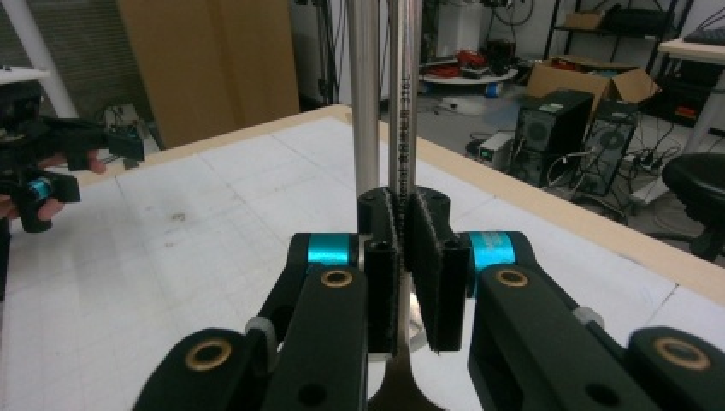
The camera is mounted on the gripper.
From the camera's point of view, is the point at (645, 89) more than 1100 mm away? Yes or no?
yes
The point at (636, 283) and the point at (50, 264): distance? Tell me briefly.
I'd say 585 mm.
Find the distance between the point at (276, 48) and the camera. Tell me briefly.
The camera is 2018 mm from the point at (276, 48).
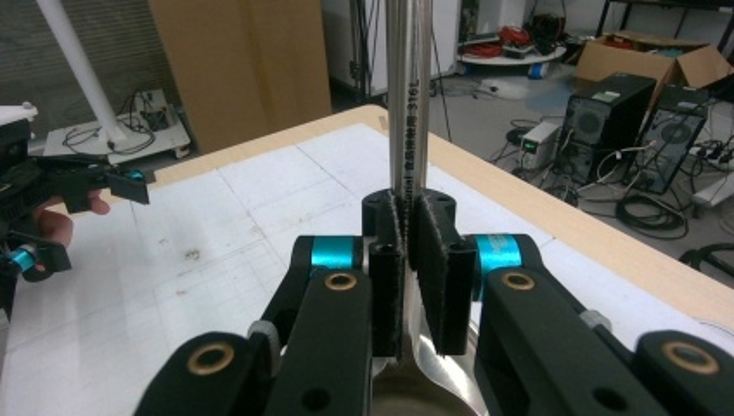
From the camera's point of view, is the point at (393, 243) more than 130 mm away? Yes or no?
no
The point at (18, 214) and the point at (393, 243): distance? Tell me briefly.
I'd say 355 mm.
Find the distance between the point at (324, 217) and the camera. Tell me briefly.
The camera is 459 mm from the point at (324, 217).
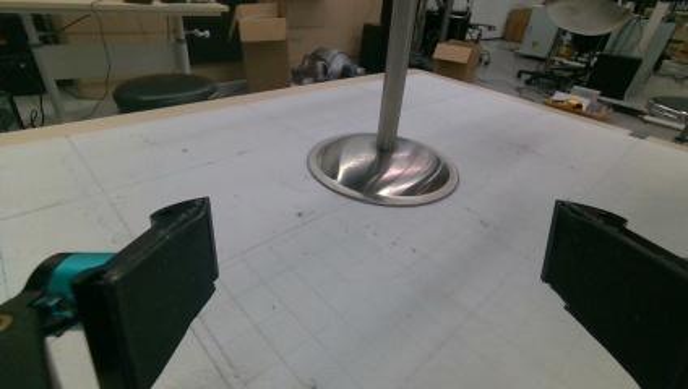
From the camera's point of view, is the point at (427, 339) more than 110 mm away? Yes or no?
yes
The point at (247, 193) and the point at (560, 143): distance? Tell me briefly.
I'd say 420 mm.
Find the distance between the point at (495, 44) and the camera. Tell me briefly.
The camera is 4078 mm from the point at (495, 44).
